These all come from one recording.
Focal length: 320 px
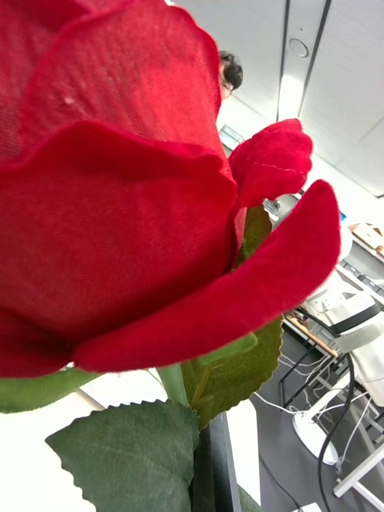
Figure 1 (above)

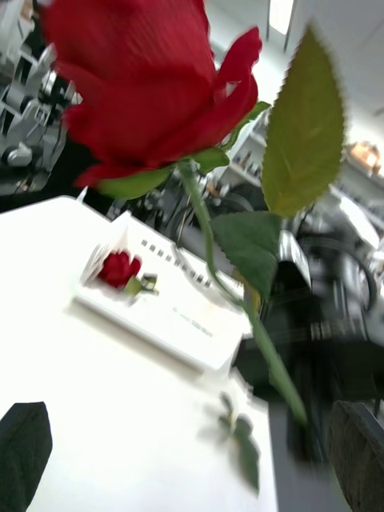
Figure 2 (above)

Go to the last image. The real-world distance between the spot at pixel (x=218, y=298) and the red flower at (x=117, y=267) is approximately one foot.
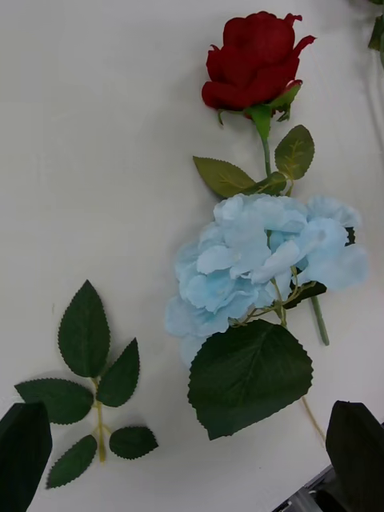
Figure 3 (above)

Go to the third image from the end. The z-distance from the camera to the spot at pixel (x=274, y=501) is six feet.
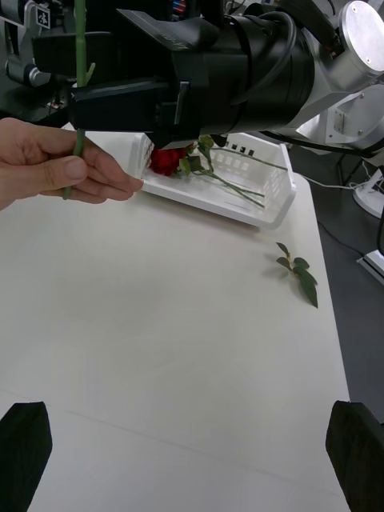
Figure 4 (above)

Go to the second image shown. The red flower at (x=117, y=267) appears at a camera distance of two feet.
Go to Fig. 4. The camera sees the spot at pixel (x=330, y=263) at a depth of seven feet.
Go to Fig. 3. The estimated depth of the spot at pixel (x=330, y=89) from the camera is one foot.
